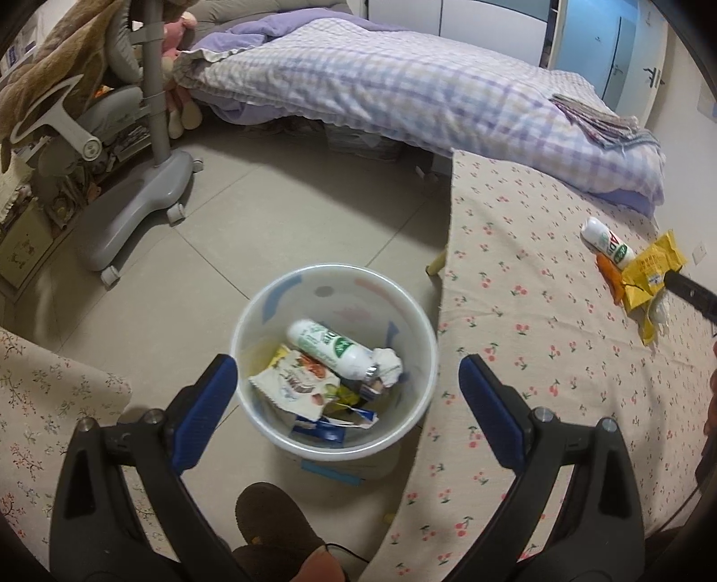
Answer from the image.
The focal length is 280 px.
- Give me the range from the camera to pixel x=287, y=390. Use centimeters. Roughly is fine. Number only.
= 25
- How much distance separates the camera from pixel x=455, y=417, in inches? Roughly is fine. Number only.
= 8
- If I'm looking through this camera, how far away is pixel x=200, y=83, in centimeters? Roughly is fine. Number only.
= 82
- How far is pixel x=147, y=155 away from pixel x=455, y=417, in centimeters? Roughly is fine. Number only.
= 155
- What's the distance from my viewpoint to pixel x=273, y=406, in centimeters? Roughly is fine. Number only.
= 25
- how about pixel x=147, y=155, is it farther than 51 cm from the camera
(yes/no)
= yes
